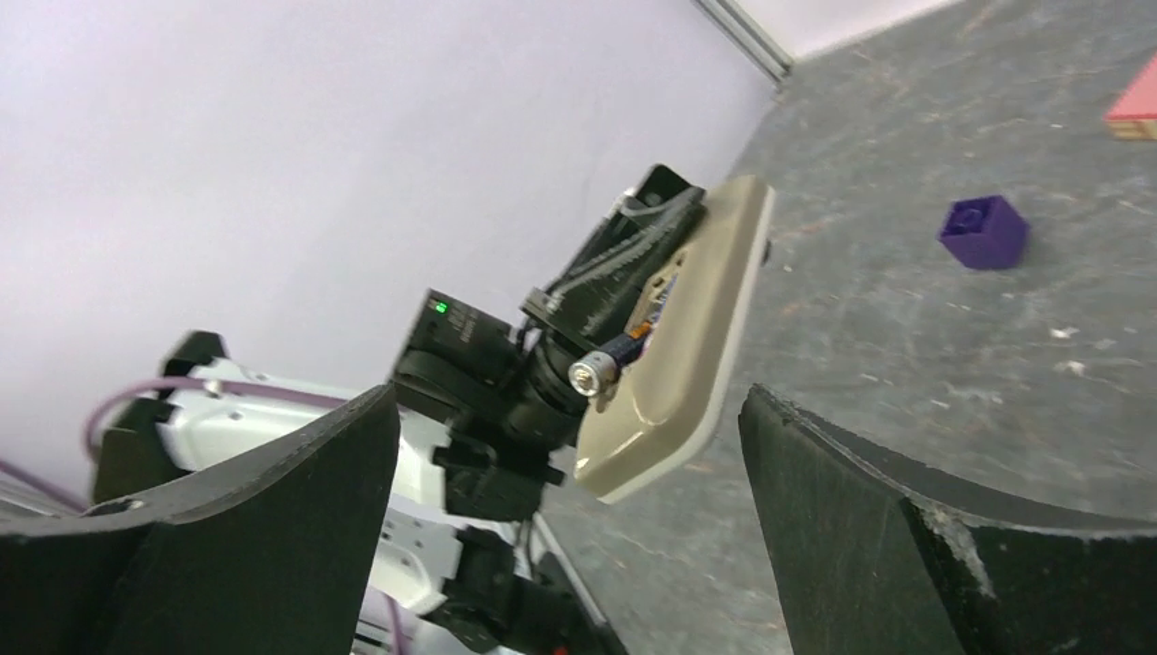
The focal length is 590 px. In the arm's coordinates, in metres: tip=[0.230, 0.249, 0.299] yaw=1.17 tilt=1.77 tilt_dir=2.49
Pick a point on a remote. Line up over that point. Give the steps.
Remote: at (689, 341)
Where the gripper would land: (606, 418)
Error right in the image ≈ 0.028 m
Error up in the image ≈ 0.009 m
Image right, in the arm's axes = (cos(yaw), sin(yaw)) = (cos(1.17), sin(1.17)) = (0.390, 0.921)
Image up, in the arm's axes = (-sin(yaw), cos(yaw)) = (-0.921, 0.390)
Move = error right × image right + error up × image up = 0.028 × (0.390, 0.921) + 0.009 × (-0.921, 0.390) = (0.003, 0.029) m
New position = tip + move = (0.230, 0.249) + (0.003, 0.029) = (0.233, 0.278) m
Length of the move = √(0.003² + 0.029²) = 0.029 m
Already lined up (within 0.02 m)? 0.029 ≥ 0.02, so no
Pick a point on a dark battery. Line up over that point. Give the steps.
Dark battery: at (610, 362)
Where the gripper would land: (606, 418)
Error right in the image ≈ 0.005 m
Error up in the image ≈ 0.018 m
Image right, in the arm's axes = (cos(yaw), sin(yaw)) = (cos(1.17), sin(1.17)) = (0.390, 0.921)
Image up, in the arm's axes = (-sin(yaw), cos(yaw)) = (-0.921, 0.390)
Move = error right × image right + error up × image up = 0.005 × (0.390, 0.921) + 0.018 × (-0.921, 0.390) = (-0.015, 0.012) m
New position = tip + move = (0.230, 0.249) + (-0.015, 0.012) = (0.215, 0.261) m
Length of the move = √((-0.015)² + 0.012²) = 0.019 m
Already lined up (within 0.02 m)? 0.019 < 0.02, so yes
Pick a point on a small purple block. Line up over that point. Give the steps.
Small purple block: at (983, 229)
Where the gripper would land: (606, 418)
Error right in the image ≈ 0.123 m
Error up in the image ≈ 0.242 m
Image right, in the arm's axes = (cos(yaw), sin(yaw)) = (cos(1.17), sin(1.17)) = (0.390, 0.921)
Image up, in the arm's axes = (-sin(yaw), cos(yaw)) = (-0.921, 0.390)
Move = error right × image right + error up × image up = 0.123 × (0.390, 0.921) + 0.242 × (-0.921, 0.390) = (-0.175, 0.208) m
New position = tip + move = (0.230, 0.249) + (-0.175, 0.208) = (0.055, 0.457) m
Length of the move = √((-0.175)² + 0.208²) = 0.272 m
Already lined up (within 0.02 m)? 0.272 ≥ 0.02, so no
